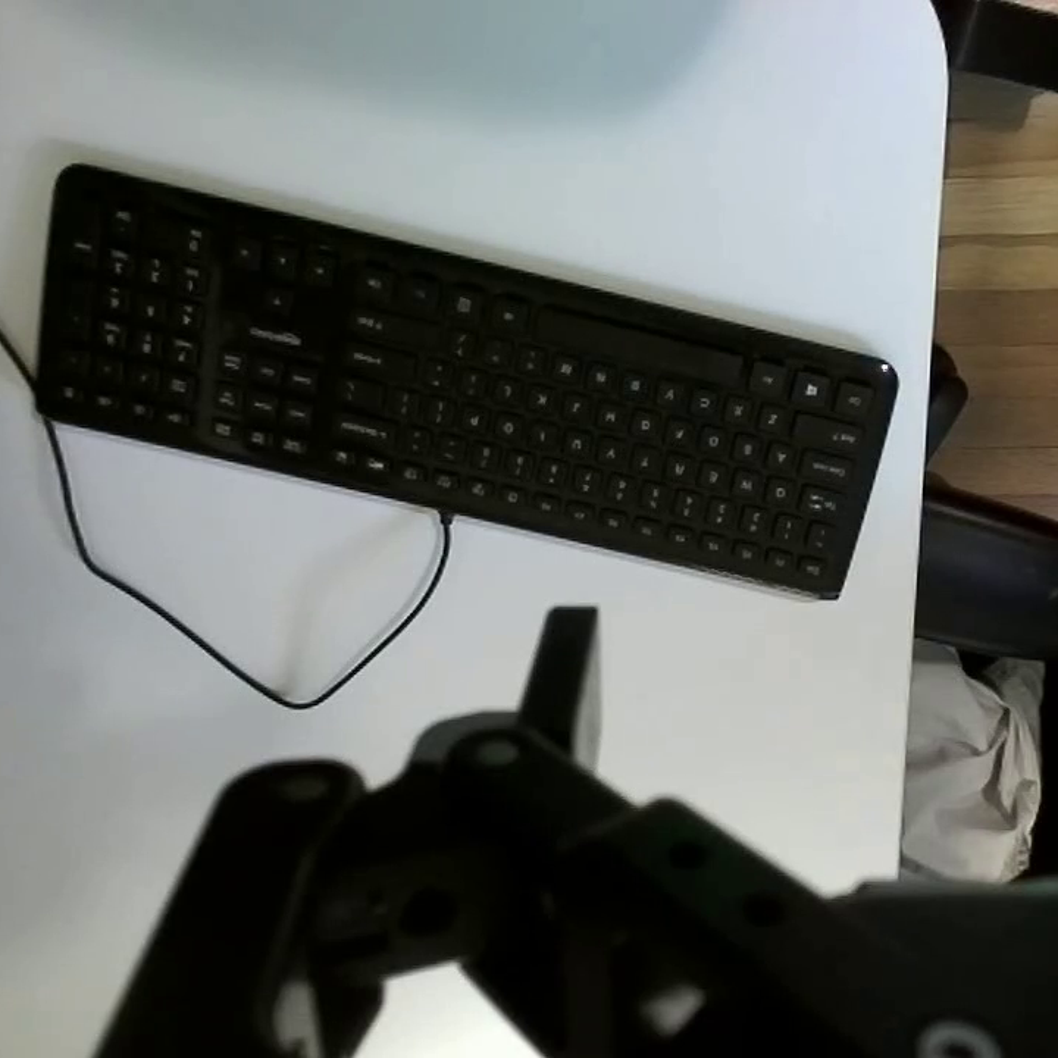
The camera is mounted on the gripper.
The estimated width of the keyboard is 5.4 inches.
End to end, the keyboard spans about 17.7 inches.
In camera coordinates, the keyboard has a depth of 22.7 inches.
